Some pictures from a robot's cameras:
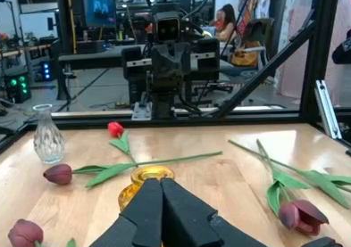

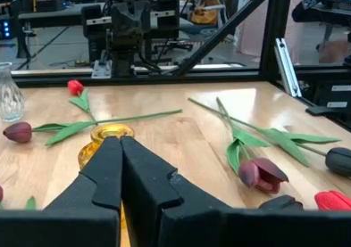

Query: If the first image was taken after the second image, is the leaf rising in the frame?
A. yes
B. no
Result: B
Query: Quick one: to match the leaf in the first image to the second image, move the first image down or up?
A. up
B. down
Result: A
